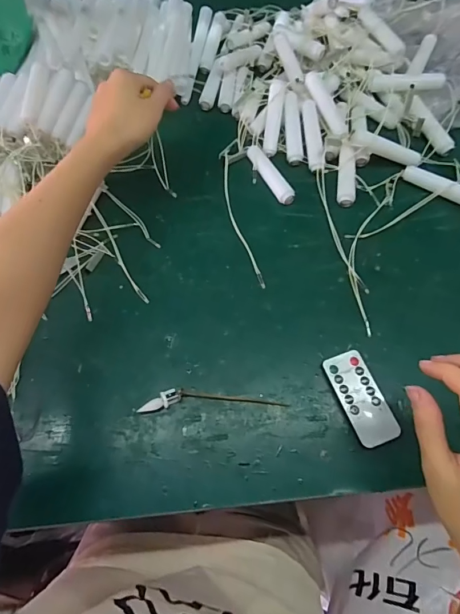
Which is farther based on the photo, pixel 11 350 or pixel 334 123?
pixel 334 123

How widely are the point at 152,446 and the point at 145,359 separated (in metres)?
0.083

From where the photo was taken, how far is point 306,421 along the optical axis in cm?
36.6

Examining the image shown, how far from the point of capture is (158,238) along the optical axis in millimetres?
446

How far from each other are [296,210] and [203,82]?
0.250 m

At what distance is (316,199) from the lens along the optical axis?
46.2 centimetres

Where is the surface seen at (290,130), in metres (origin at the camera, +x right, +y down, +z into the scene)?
(0.074, -0.221, 0.484)

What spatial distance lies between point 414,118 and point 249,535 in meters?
0.585

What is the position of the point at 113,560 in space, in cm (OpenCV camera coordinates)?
(-16.5, 35.6, 55.4)

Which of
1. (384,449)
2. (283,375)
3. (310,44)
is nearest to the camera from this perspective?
(384,449)

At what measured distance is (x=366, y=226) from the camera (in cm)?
44.8

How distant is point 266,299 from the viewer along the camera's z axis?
0.414m

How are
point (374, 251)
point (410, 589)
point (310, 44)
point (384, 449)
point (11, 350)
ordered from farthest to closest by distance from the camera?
point (410, 589), point (310, 44), point (374, 251), point (384, 449), point (11, 350)

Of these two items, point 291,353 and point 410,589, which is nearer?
point 291,353

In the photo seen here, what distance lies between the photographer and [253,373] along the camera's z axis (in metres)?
0.386

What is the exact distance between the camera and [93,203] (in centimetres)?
45.5

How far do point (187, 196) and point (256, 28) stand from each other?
0.306 meters

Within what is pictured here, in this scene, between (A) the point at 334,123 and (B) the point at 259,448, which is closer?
(B) the point at 259,448

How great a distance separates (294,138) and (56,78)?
11.69 inches

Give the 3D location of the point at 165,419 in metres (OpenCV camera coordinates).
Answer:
(-0.061, 0.105, 0.366)

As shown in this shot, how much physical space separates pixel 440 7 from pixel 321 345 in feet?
1.564

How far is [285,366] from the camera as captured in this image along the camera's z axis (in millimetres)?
388

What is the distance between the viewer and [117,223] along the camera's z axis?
0.449 metres
